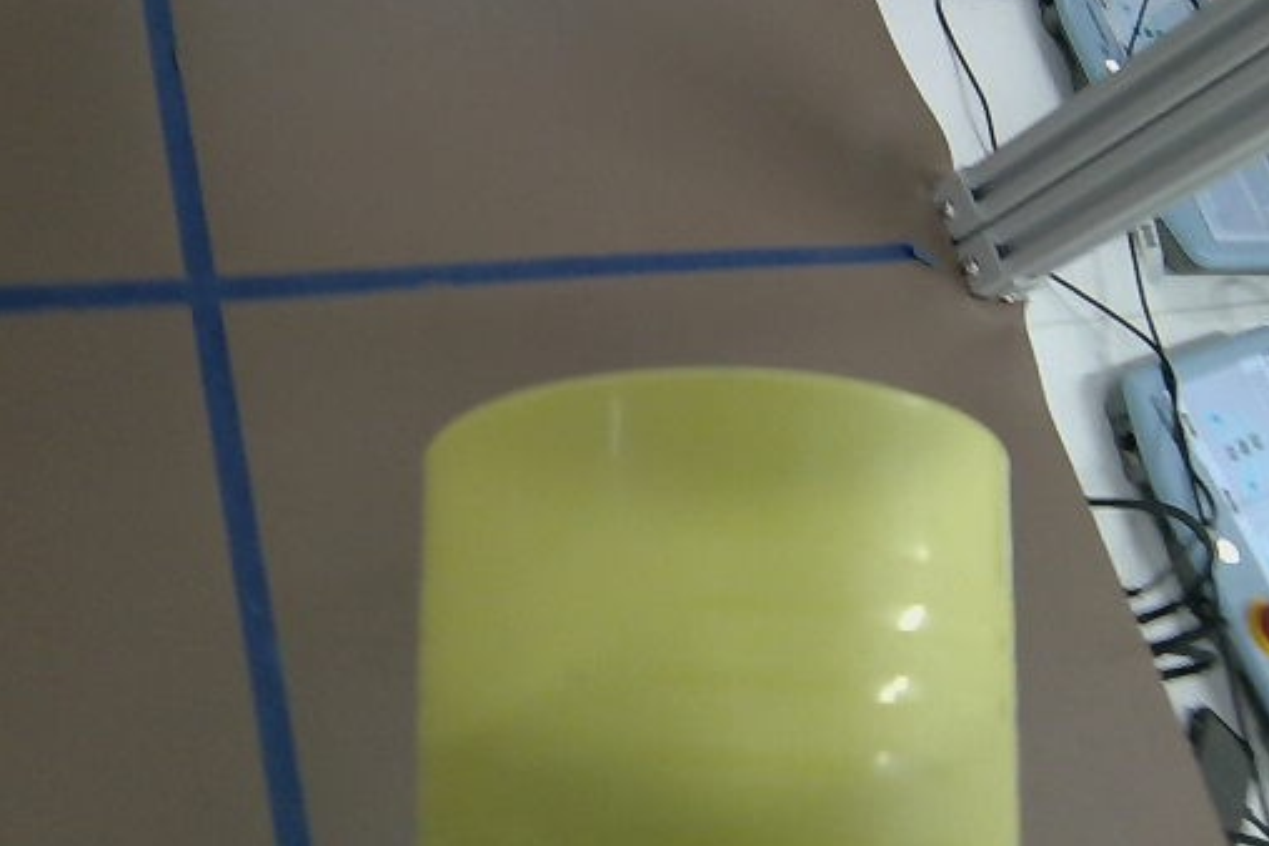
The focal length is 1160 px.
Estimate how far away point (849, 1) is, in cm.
64.8
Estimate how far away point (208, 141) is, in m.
0.413
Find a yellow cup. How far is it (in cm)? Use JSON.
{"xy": [719, 647], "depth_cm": 11.7}
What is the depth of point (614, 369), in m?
0.457
